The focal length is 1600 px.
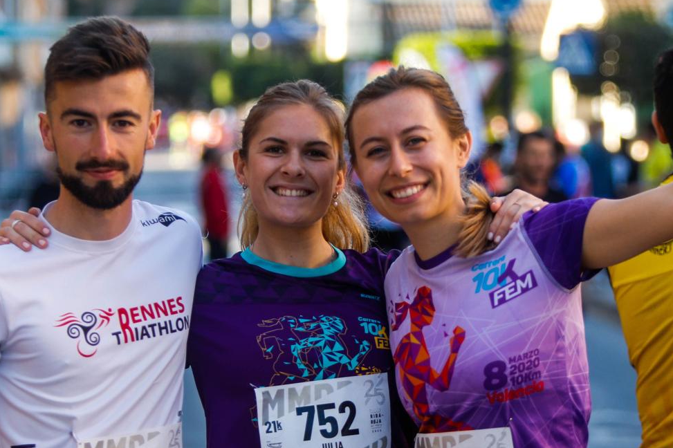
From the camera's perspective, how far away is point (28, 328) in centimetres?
322

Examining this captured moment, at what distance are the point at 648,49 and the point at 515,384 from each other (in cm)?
3297

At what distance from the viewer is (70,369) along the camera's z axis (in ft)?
10.6

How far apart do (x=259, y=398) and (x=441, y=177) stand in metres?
0.62

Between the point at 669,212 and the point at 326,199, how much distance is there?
2.63ft

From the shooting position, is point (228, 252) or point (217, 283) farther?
point (228, 252)

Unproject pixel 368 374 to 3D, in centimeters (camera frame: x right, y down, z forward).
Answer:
(7, 33, 347)

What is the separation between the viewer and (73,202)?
3360 mm

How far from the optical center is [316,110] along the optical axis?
142 inches

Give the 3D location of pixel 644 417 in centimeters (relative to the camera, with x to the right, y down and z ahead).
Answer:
(77, 48, 398)

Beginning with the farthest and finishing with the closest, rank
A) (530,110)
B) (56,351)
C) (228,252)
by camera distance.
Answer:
(530,110), (228,252), (56,351)

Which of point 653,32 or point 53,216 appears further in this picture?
point 653,32

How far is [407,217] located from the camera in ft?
11.3

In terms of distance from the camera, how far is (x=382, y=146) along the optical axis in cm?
347

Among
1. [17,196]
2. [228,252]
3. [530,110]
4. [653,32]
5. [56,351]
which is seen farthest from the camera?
[530,110]

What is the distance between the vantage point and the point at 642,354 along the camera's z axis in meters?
3.95

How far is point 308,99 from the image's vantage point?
3625 mm

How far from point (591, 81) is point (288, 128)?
33.0 metres

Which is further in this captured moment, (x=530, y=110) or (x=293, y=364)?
(x=530, y=110)

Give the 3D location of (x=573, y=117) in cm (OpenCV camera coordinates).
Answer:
(639, -286, 4342)

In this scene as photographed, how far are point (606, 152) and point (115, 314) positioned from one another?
56.5ft

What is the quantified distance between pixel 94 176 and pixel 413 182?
0.68m

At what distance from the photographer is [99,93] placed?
330 centimetres
